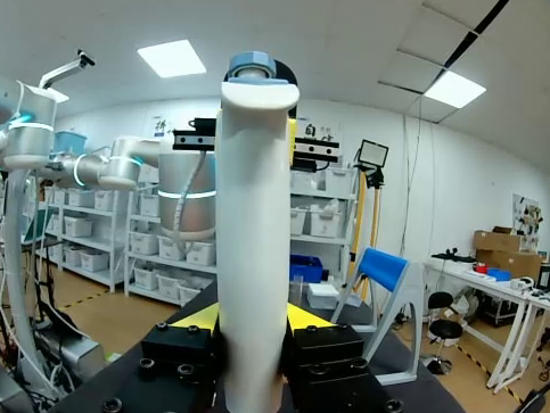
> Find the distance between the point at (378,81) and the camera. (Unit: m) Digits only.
2.19
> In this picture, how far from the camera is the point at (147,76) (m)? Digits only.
2.32
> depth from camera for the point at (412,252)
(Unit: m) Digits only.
2.64
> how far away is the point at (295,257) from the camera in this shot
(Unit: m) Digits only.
2.61
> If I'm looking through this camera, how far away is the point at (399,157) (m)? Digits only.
2.73
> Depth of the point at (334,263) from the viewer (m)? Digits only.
2.65
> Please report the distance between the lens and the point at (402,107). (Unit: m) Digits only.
2.60
